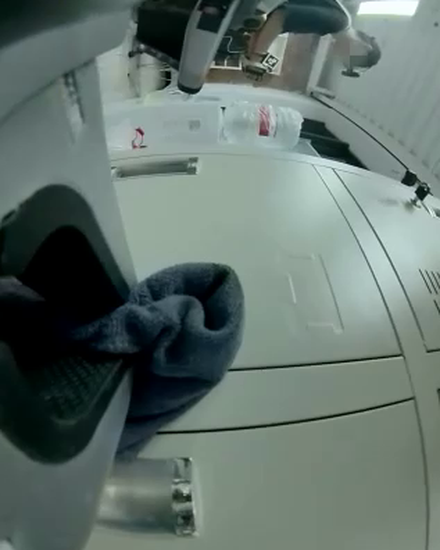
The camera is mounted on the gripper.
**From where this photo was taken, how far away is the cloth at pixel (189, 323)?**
Approximately 95 millimetres.

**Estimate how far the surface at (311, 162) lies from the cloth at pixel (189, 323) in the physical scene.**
Approximately 289 millimetres.

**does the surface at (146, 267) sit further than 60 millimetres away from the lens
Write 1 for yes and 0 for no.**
1

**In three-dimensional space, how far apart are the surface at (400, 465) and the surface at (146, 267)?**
Approximately 216 millimetres.

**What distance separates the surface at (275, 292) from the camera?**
Approximately 139 millimetres.

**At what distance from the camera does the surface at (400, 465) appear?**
Approximately 64 millimetres.

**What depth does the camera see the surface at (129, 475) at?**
Approximately 71 millimetres.

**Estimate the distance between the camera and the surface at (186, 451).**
Approximately 80 millimetres.

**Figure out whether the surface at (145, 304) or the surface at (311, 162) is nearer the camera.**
The surface at (145, 304).

